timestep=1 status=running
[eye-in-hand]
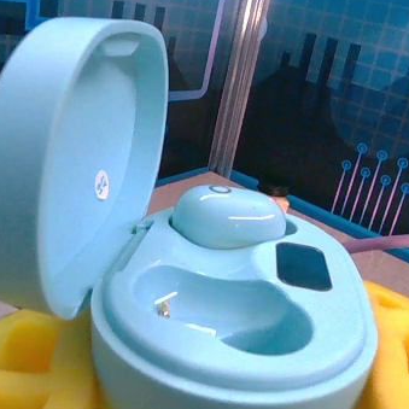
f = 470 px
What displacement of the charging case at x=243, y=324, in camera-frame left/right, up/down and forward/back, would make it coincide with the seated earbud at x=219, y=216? Left: 0.4 cm, up: 1.3 cm and forward: 1.3 cm.
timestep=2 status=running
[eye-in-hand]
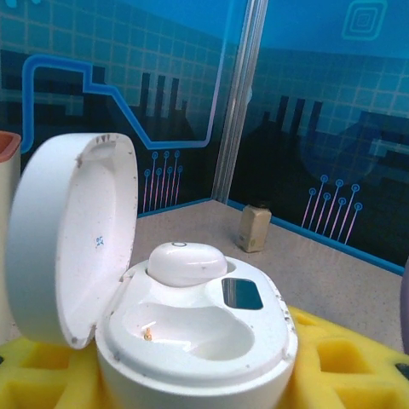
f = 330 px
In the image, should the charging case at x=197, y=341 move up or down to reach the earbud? Up.
